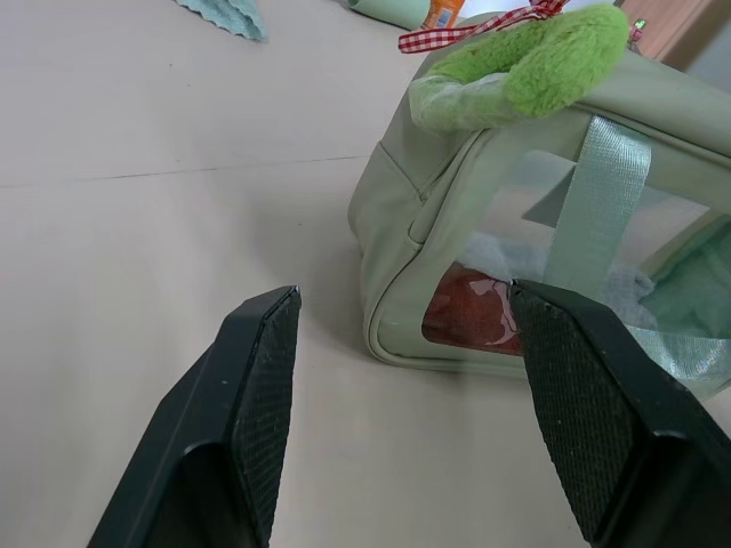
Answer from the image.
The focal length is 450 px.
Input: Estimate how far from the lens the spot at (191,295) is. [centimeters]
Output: about 22.2 centimeters
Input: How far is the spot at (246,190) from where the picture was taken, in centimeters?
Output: about 28.9 centimeters
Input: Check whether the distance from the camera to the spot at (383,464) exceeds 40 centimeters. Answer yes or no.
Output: no
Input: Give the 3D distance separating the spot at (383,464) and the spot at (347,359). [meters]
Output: about 0.055 meters
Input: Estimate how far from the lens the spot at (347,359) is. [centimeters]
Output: about 23.0 centimeters
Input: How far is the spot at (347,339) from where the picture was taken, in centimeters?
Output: about 23.8 centimeters
